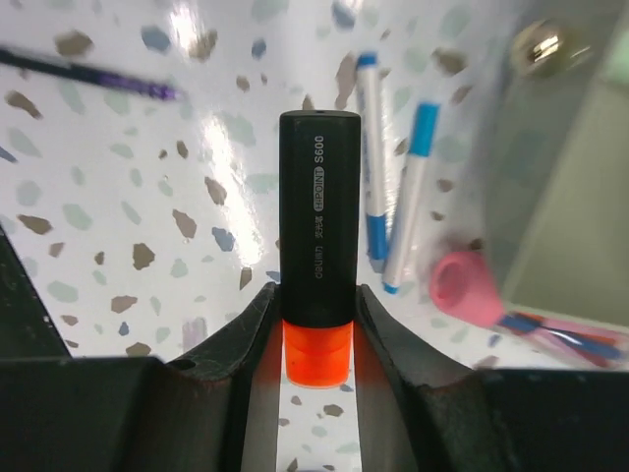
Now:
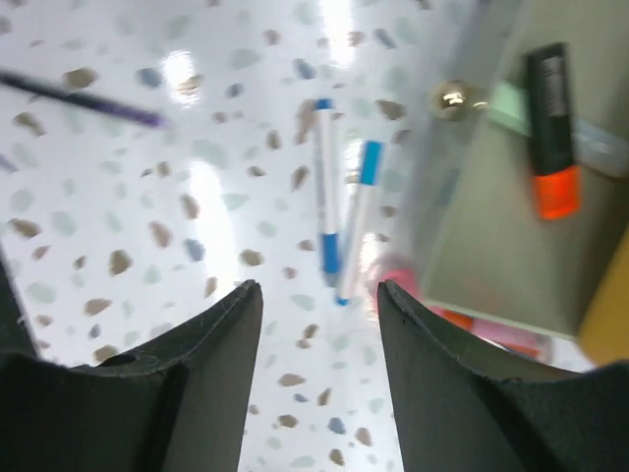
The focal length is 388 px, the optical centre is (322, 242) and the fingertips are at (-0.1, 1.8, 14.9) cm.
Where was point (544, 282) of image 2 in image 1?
out of view
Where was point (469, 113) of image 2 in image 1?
[566, 65]
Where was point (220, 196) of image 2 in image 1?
[248, 177]
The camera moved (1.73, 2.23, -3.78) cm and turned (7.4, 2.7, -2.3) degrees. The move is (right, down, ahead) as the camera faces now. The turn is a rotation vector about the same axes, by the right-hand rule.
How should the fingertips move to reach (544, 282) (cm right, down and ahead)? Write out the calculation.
Match in image 1: out of view, so can't triangulate
Depth ≈ 24.3 cm
Right of the camera ≈ 14.1 cm
Down from the camera ≈ 2.6 cm
From the fingertips = (right, down, depth) − fingertips = (14.1, 2.6, 24.3) − (-0.1, 1.8, 14.9) = (14.2, 0.8, 9.4) cm
Is that point where the fingertips would close? no
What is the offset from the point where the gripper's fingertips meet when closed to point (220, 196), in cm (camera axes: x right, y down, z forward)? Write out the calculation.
Match in image 1: (248, 177)
Lens distortion: small
Without the rotation = (248, 177) rotated by (-7.4, -2.7, 2.3) degrees = (232, 224)
Disparity in y = 224 − 196 = 28 px
Pixels from centre = 224 − 242 = -18 px
Depth = (focal length × move down − pixels from centre × move ahead) / disparity = (388 × 2.23 − (-18) × (-3.78)) / 28 = (865.24 − 68.04) / 28 = 797.2 / 28 = 28.5 cm
Right of the camera = (x − centre x) × depth / focal length = (220 − 322) × 28.5 / 388 = -7.5 cm
Down from the camera = (y − centre y) × depth / focal length = (196 − 242) × 28.5 / 388 = -3.4 cm
From the fingertips = (right, down, depth) − fingertips = (-7.5, -3.4, 28.5) − (-0.1, 1.8, 14.9) = (-7.4, -5.2, 13.6) cm
Is that point where the fingertips would close? no
